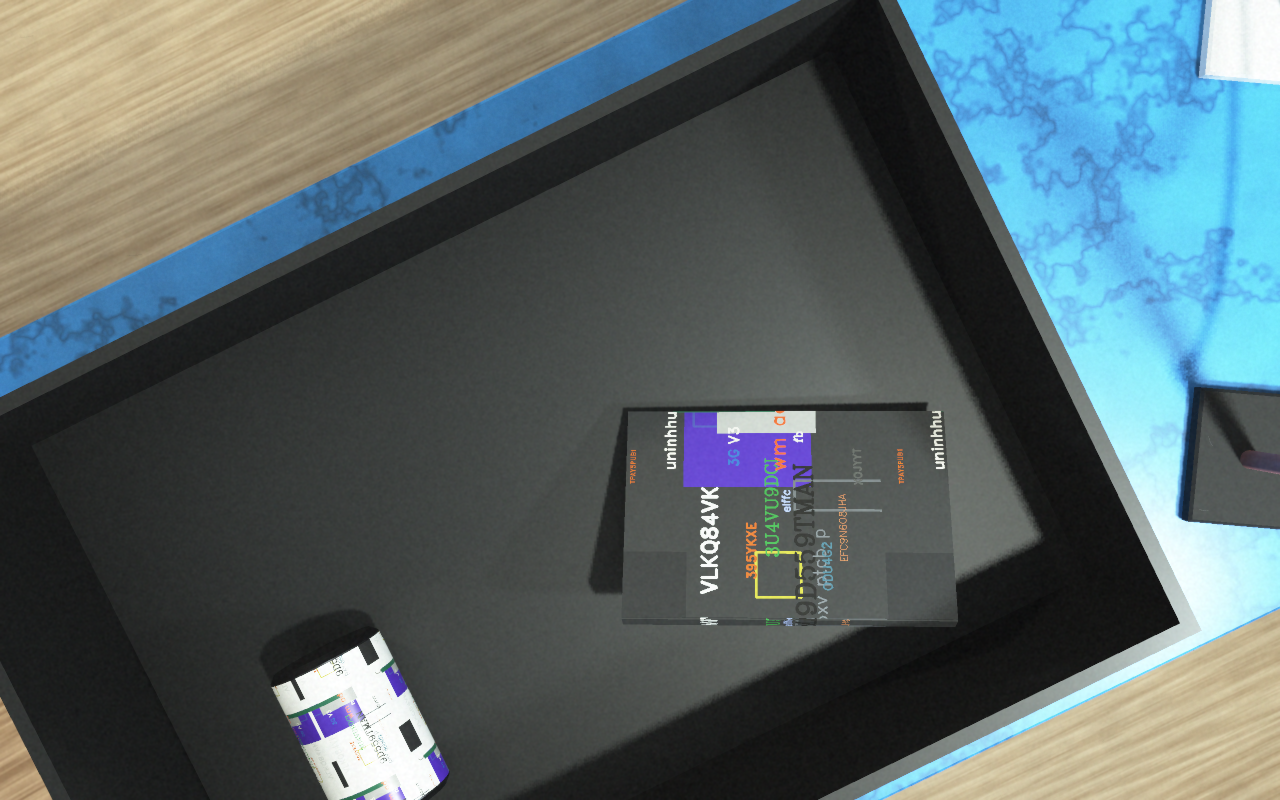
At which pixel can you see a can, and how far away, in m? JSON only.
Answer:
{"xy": [360, 722], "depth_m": 0.878}

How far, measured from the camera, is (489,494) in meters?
0.95

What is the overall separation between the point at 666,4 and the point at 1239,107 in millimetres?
823

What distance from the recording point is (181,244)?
5.394ft

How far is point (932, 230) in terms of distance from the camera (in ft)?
2.96

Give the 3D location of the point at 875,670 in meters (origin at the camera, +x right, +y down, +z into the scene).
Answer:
(0.155, 0.178, 0.950)

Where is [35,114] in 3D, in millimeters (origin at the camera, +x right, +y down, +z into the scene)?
(-687, -324, 1640)

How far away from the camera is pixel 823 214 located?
94.1 centimetres

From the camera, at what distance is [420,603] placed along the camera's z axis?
3.113 ft

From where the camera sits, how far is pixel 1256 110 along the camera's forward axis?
3.089ft

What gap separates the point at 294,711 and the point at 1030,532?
1.586 feet

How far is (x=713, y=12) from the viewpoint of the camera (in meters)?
0.94

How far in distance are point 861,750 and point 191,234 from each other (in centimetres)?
110.7

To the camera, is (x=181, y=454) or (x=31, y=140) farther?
(x=31, y=140)

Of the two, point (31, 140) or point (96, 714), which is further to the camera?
point (31, 140)

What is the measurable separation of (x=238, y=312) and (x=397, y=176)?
0.554ft

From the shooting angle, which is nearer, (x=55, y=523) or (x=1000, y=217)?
(x=1000, y=217)

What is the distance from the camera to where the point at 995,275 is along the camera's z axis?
807mm
